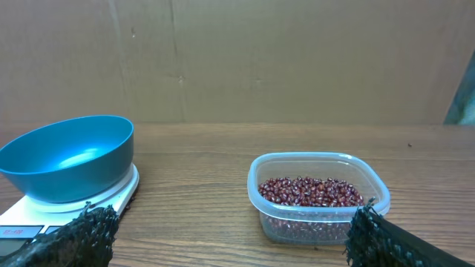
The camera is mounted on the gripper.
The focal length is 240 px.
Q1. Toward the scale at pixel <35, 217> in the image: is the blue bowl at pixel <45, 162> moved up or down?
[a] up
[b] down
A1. [b] down

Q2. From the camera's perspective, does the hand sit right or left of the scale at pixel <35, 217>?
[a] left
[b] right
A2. [b] right

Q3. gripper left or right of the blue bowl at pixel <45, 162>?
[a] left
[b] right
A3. [b] right

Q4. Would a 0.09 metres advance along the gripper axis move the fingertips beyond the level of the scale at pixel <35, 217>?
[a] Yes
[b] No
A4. [b] No

